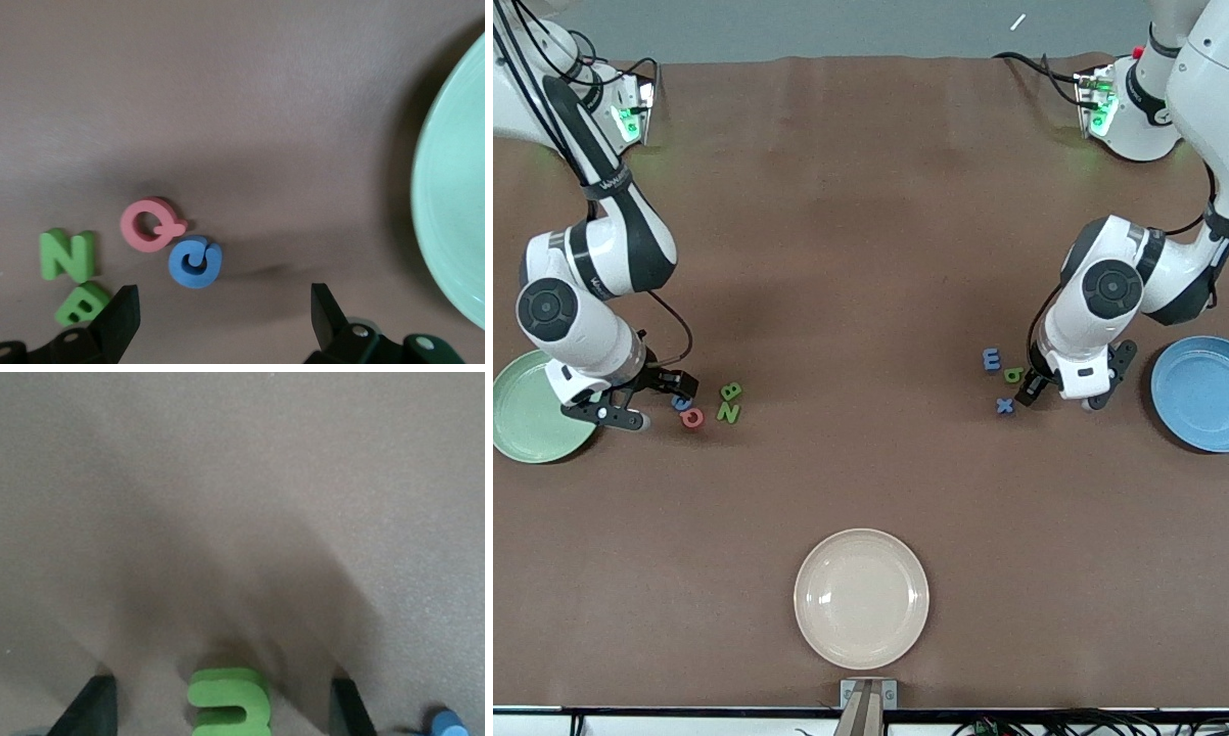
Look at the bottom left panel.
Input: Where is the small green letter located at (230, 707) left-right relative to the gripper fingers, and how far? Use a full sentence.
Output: Measured sideways from the fingers, the position of the small green letter located at (230, 707) is 0.3 cm to the right.
